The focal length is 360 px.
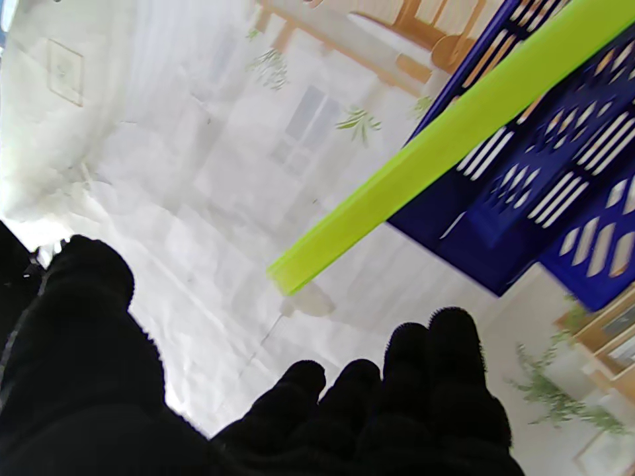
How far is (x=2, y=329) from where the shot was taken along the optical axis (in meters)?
2.654

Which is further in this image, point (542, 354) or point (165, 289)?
point (165, 289)

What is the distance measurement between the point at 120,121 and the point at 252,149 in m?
0.375

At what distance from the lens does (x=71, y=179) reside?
93.1 centimetres

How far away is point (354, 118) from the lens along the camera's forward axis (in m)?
0.637

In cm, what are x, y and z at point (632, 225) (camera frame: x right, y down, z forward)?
(21.8, -0.9, 25.9)

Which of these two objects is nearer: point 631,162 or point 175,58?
point 631,162

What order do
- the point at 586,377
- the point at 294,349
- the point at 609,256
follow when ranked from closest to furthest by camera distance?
the point at 609,256, the point at 586,377, the point at 294,349

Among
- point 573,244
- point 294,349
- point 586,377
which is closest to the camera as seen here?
point 573,244

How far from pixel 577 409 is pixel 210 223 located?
0.721 metres

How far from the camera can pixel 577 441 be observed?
565 mm

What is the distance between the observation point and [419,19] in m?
0.583

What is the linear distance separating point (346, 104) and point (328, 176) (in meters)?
0.126

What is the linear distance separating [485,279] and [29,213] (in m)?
1.234

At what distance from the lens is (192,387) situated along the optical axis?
2.698 feet

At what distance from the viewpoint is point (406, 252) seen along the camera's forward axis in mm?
618

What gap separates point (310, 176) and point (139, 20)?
0.506 meters

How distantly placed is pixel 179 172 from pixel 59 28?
42.8 centimetres

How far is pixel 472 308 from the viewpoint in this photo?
1.945 ft

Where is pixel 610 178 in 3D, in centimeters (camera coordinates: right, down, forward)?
(23.6, -4.8, 30.3)

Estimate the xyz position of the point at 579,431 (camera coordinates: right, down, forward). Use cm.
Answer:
(40.8, 30.1, 56.4)

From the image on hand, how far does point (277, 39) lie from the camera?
0.679 meters
